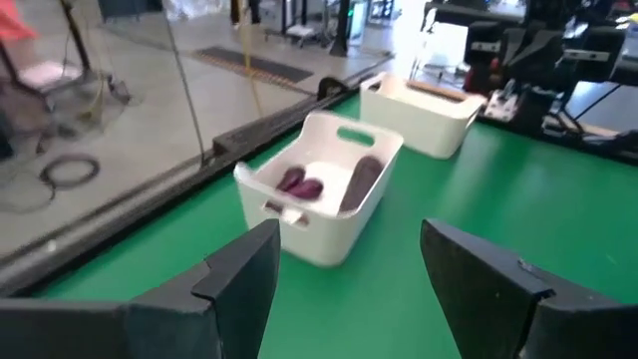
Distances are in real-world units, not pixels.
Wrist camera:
* **Euclidean pixel (23, 97)–pixel (595, 165):** 346.7 centimetres
* **sensor-to-pixel (229, 177) distance:** 46.1 centimetres
* **camera-nearest of pixel (189, 280) and pixel (23, 97):** pixel (189, 280)
* **depth at pixel (595, 165):** 57.1 centimetres
* **pixel (176, 48) ↔ pixel (95, 293) distance:** 432.8 centimetres
* **depth at pixel (130, 100):** 267.2 centimetres
* **depth to pixel (95, 293):** 30.1 centimetres
* **line length pixel (229, 177) to pixel (130, 100):** 273.9 centimetres
